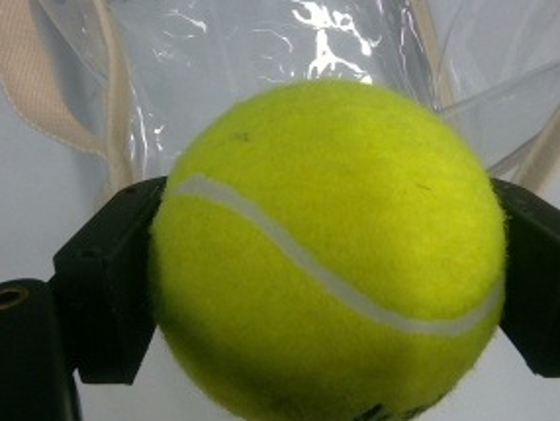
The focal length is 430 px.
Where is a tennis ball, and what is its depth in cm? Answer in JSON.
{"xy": [326, 255], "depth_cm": 6.4}
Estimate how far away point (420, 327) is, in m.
0.07
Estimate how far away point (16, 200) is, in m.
0.32
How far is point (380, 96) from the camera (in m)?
0.08
